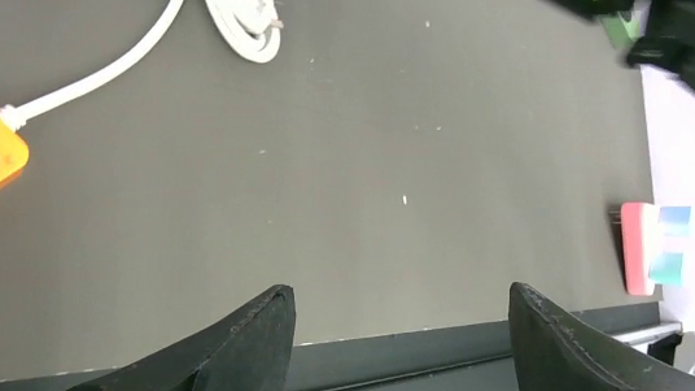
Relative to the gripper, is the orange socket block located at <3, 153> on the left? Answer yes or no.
yes

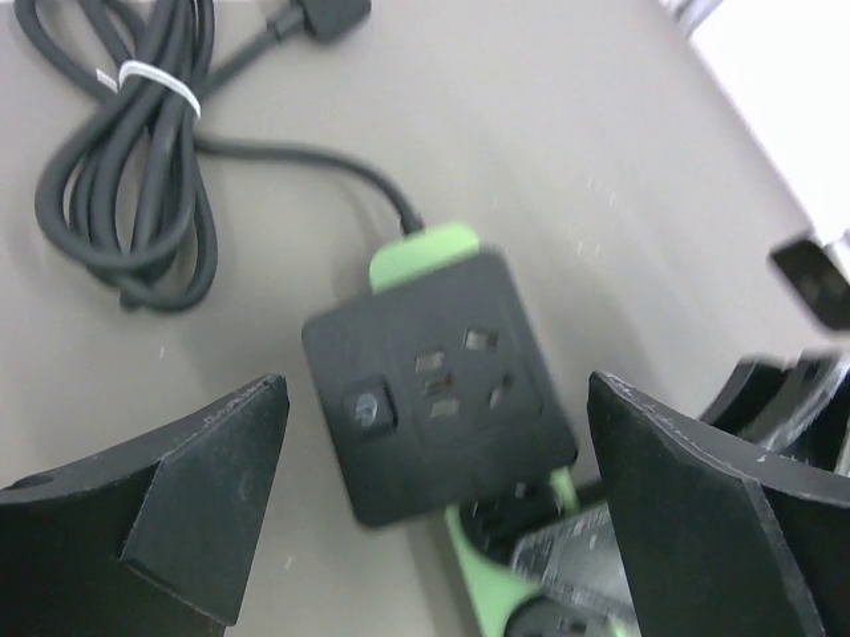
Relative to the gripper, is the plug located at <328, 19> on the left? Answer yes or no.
yes

